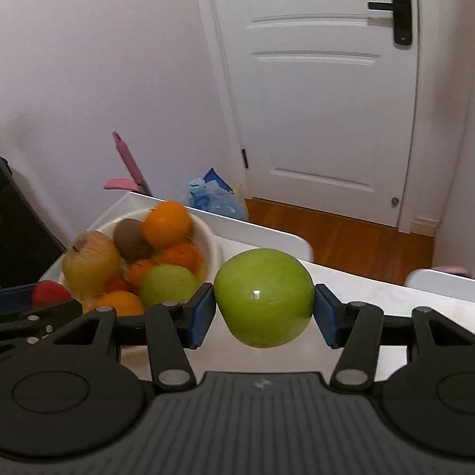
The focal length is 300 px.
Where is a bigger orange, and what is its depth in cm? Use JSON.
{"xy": [166, 226], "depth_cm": 31.2}
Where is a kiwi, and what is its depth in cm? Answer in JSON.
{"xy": [130, 242], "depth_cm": 33.3}
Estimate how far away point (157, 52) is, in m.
0.90
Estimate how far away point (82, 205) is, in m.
0.80
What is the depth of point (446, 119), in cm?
88.5
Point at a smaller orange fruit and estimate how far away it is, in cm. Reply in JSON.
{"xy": [184, 255], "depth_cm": 31.2}
